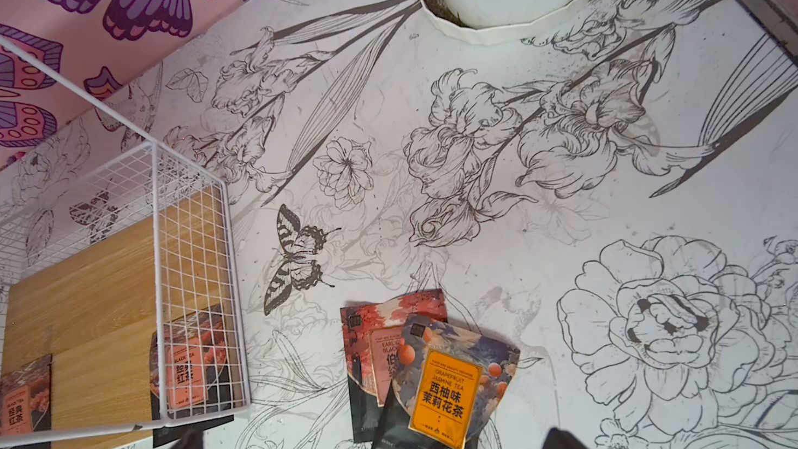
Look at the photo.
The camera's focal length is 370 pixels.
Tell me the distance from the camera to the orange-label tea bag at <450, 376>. roughly 9.6 in
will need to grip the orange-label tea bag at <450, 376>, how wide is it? roughly 1.4 in
